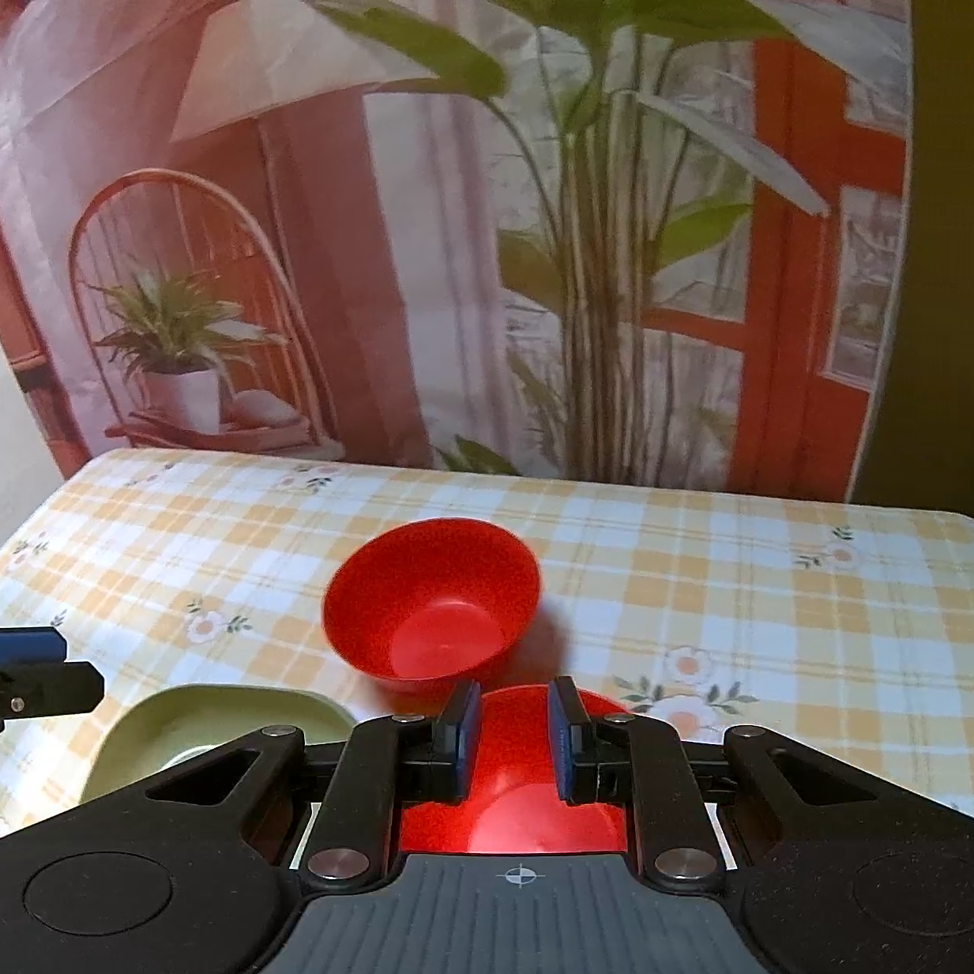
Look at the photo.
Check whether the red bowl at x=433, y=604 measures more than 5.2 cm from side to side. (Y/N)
Y
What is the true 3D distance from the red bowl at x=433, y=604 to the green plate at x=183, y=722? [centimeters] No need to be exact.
16
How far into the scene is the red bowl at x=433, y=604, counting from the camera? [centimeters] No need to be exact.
35
